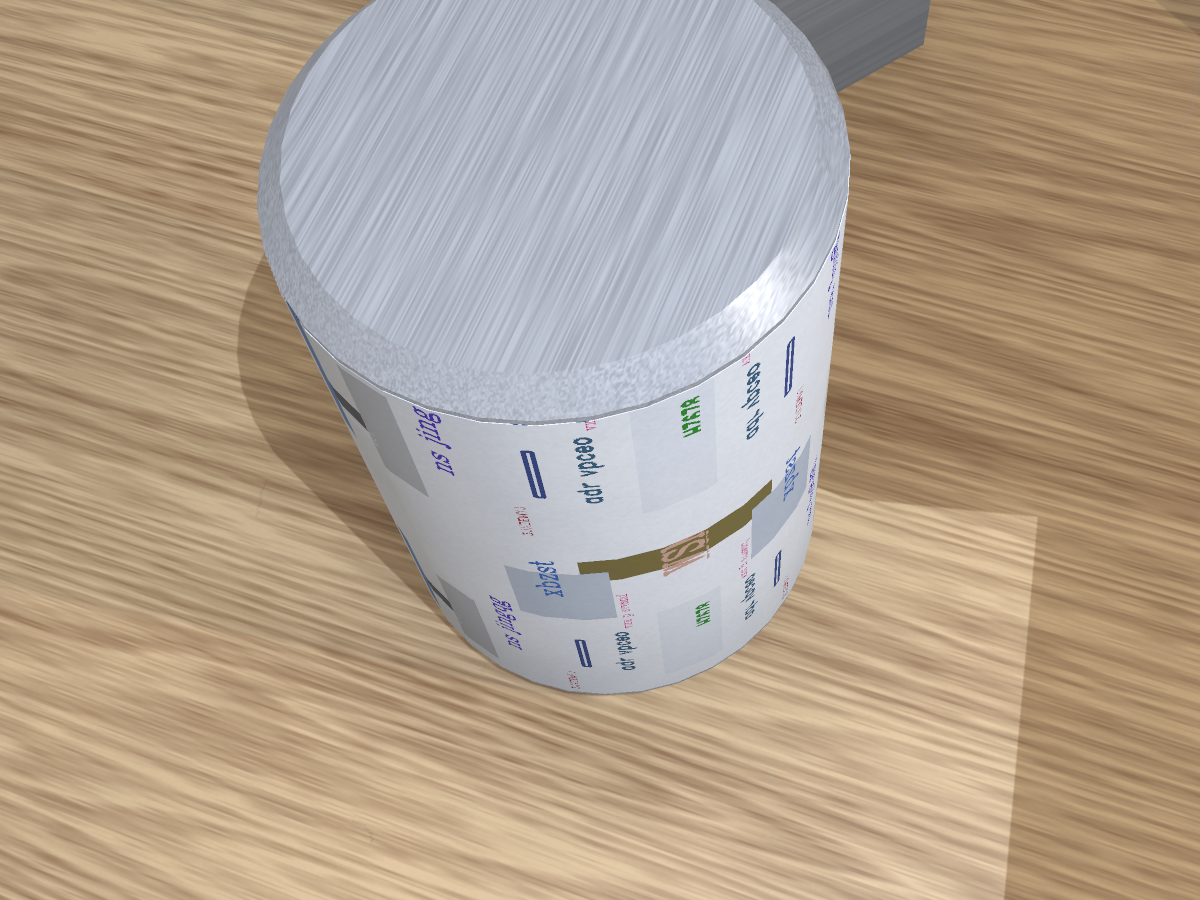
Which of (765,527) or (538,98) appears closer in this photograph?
(538,98)

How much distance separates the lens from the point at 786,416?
19.9 centimetres

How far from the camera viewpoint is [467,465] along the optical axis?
185 mm

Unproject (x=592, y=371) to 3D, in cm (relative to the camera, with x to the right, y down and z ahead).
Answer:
(-0.1, -0.9, 17.0)

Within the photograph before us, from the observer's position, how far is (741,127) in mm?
183

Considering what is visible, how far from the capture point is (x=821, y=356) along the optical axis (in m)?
0.202

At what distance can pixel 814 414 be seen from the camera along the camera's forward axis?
8.48 inches

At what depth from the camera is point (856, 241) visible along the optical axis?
30.5 cm

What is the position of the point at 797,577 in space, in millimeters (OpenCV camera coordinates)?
(36, 23, 273)

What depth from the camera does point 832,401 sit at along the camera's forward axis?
0.289 metres

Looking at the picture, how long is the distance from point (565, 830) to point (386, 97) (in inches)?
5.09

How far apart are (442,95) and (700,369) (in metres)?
0.050

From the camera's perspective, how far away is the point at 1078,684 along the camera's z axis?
260 mm

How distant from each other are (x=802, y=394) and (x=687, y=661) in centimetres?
7.0

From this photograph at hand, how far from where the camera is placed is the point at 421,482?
7.80 inches

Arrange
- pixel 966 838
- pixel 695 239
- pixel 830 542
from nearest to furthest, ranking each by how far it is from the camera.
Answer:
1. pixel 695 239
2. pixel 966 838
3. pixel 830 542

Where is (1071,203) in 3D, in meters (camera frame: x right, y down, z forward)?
(0.095, -0.050, 0.305)

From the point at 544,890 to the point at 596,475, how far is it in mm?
98

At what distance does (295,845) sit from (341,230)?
0.407 feet

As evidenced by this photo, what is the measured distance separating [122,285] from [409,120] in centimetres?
14.8

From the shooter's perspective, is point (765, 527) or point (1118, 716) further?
point (1118, 716)

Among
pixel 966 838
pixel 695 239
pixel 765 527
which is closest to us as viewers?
pixel 695 239
